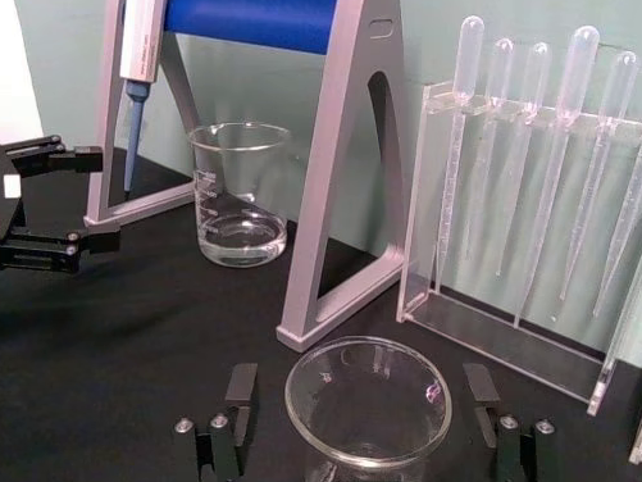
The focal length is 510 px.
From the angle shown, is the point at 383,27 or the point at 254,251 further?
the point at 254,251

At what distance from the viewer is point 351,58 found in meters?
0.311

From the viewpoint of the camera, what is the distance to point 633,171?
11.52 inches

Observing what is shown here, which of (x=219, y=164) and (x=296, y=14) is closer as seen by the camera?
(x=296, y=14)

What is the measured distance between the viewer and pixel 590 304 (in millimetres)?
374

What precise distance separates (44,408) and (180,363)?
8.5 cm

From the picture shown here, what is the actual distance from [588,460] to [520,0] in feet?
0.973

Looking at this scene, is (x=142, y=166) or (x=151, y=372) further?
(x=142, y=166)

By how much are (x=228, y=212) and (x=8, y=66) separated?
722 mm

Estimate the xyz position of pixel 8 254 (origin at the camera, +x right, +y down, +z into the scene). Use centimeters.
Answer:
(-17.4, 0.7, 28.5)

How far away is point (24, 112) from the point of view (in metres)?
0.954

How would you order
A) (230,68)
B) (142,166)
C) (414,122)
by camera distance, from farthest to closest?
(142,166) → (230,68) → (414,122)

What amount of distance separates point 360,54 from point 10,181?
0.226 metres

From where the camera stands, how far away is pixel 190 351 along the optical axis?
37.0cm

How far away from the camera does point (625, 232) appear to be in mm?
335

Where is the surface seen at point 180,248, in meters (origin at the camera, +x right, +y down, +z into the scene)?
(-0.138, 0.007, 0.502)

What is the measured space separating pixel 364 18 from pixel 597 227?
218mm

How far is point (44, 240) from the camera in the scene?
0.944 feet

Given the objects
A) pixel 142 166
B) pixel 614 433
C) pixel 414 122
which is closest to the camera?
pixel 614 433

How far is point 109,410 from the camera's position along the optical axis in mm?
322

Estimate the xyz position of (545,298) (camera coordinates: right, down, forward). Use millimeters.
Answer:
(178, 45, 395)

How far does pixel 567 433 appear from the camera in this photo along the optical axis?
310mm

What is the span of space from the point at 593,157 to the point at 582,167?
0.011 m
